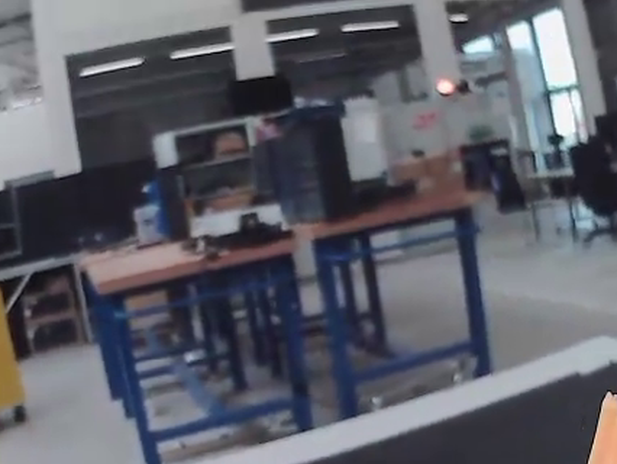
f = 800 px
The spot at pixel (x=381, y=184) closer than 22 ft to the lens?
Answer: yes
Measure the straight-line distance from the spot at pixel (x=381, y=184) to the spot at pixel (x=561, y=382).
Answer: around 8.5 ft
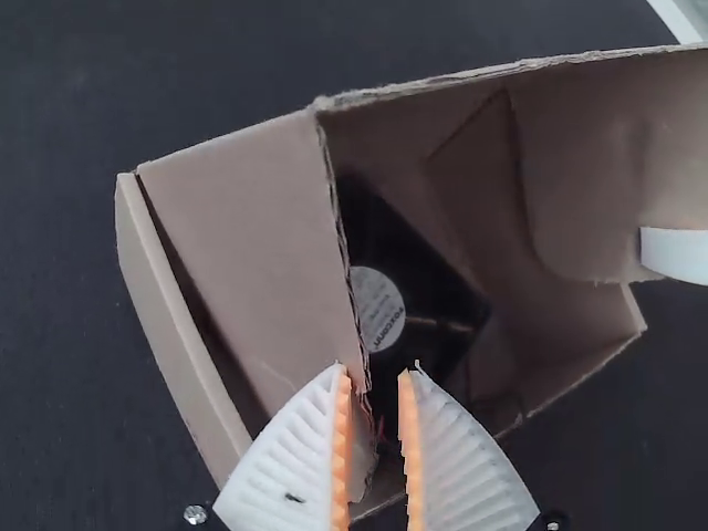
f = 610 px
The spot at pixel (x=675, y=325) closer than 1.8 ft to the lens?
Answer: yes
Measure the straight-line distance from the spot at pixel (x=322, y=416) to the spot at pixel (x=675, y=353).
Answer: around 1.0 ft
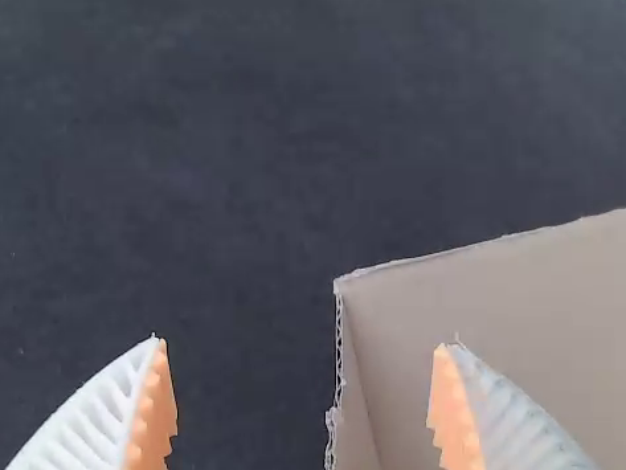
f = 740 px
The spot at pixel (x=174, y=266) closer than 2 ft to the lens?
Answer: yes
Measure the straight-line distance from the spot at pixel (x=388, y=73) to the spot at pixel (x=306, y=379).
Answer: around 0.8 ft
